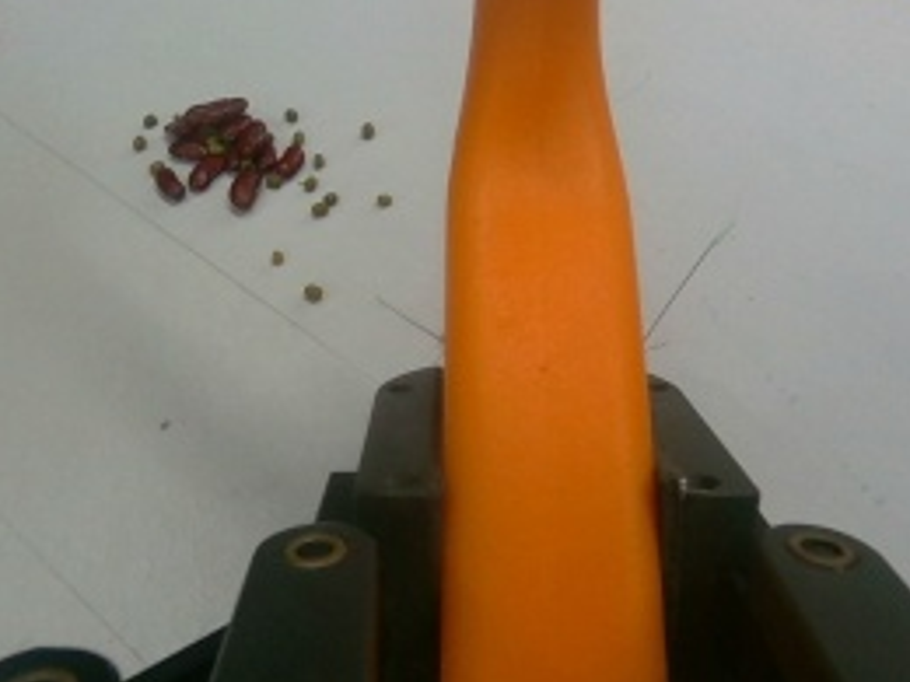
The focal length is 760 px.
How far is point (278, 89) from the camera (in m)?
0.286
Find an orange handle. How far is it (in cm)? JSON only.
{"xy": [554, 652], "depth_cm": 7.5}
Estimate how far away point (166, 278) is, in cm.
23.8
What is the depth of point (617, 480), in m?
0.082
